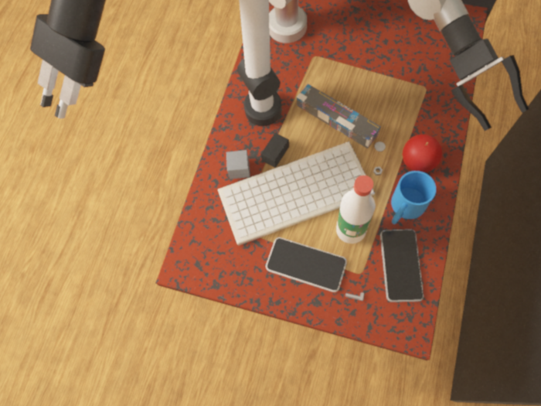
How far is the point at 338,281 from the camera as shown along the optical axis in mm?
958

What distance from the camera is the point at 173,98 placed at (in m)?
2.04

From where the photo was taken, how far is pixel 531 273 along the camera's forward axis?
1159 mm

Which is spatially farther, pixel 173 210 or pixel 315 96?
pixel 173 210

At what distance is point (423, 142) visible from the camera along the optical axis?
3.235 feet

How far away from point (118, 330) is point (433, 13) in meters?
1.39

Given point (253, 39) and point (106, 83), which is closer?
point (253, 39)

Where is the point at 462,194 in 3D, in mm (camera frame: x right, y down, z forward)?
(700, -31, 1803)

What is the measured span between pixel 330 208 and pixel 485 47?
15.97 inches

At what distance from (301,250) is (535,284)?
56.2 centimetres

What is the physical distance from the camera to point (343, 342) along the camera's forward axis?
5.382 feet

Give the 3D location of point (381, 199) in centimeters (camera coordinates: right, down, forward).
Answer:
(23.0, -0.6, 102.3)

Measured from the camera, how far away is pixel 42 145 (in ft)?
6.56

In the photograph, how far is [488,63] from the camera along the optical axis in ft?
2.89

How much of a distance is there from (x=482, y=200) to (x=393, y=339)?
1.01 metres

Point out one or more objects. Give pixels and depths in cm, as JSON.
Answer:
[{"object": "bottle", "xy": [356, 211], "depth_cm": 84.7}, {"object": "block", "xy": [275, 150], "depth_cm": 104.1}, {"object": "phone", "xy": [306, 264], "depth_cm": 97.5}, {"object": "cube", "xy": [238, 164], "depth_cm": 102.7}]

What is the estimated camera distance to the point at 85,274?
178.5 centimetres
